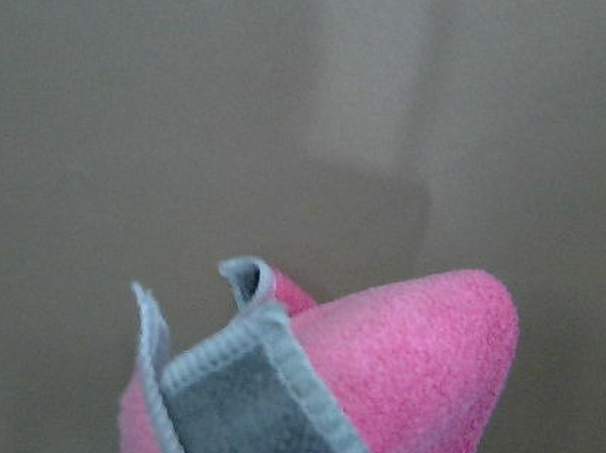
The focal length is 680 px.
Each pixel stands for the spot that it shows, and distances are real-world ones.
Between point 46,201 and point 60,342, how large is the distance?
5.9 centimetres

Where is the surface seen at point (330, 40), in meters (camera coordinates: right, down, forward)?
(0.010, -0.066, 0.240)

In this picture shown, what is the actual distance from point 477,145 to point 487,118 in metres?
0.011

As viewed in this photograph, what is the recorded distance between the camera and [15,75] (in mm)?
242

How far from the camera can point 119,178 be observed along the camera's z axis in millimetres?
253

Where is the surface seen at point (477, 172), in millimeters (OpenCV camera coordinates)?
(65, -20, 255)

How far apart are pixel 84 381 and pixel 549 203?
197 mm

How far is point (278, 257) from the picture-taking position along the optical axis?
10.35 inches

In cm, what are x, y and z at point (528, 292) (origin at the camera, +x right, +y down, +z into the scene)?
(8.8, 2.6, 26.9)

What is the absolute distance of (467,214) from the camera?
10.21 inches

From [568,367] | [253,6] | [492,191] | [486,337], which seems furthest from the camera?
[568,367]

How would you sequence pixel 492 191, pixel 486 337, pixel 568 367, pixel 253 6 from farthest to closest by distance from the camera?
pixel 568 367 → pixel 492 191 → pixel 253 6 → pixel 486 337

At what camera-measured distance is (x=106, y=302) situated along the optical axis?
0.267 m

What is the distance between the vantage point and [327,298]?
0.268 meters

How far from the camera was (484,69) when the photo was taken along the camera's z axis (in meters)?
0.244

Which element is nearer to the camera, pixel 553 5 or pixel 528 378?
pixel 553 5

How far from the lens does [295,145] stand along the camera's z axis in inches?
9.88

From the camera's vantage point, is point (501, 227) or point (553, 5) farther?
point (501, 227)

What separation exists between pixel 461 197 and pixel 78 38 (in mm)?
152

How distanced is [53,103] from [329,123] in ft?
0.333

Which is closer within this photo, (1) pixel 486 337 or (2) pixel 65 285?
(1) pixel 486 337

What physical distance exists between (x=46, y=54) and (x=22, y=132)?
30mm

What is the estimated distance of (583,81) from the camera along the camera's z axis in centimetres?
24.6
